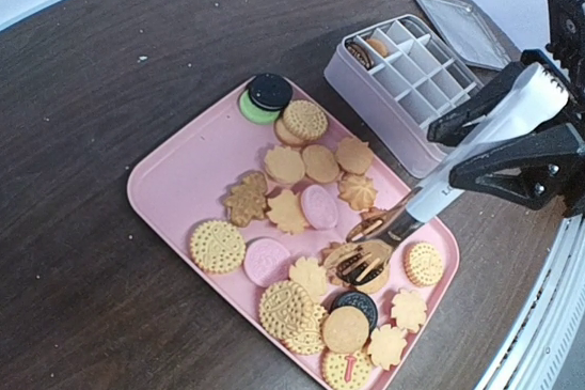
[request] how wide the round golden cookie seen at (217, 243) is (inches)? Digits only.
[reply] 1.8
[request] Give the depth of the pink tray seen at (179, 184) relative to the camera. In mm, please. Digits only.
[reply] 324
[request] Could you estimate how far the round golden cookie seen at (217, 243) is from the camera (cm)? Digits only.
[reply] 30.5
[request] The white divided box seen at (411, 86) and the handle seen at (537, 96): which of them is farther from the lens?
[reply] white divided box
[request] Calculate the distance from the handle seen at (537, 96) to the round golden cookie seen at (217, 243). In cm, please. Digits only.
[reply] 25.8
